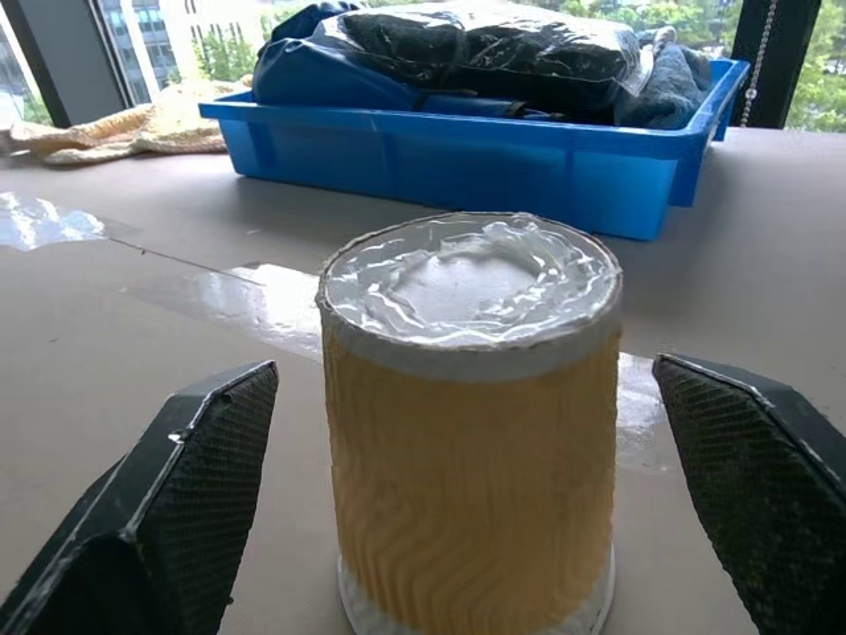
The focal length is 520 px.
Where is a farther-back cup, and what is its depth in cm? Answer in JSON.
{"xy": [469, 437], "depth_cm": 8.4}
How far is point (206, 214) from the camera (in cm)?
35.8
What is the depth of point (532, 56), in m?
0.297
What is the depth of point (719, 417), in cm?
7.8
